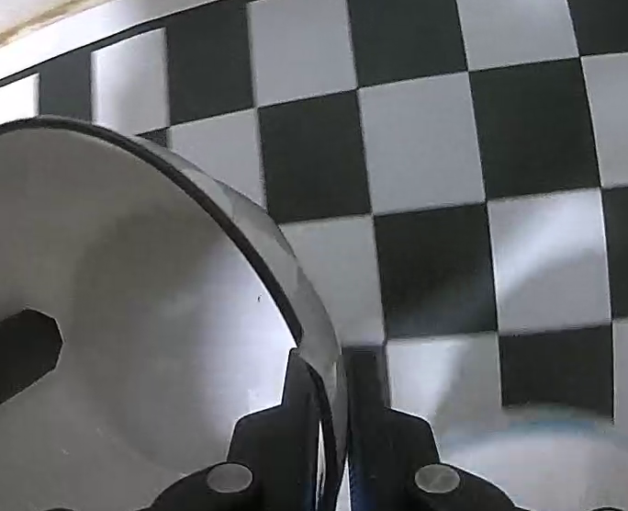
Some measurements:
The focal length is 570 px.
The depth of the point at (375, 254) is 0.19 m.
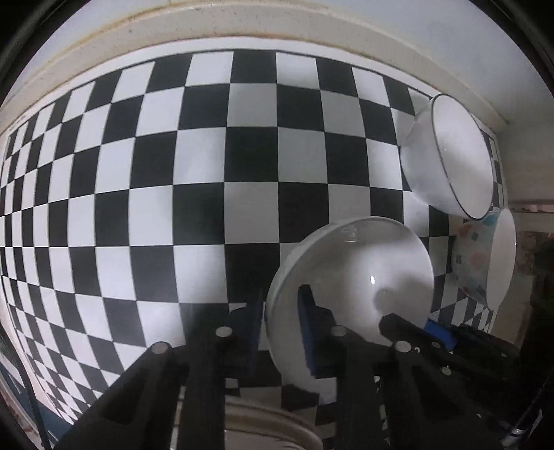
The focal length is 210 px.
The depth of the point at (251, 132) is 0.16 m.
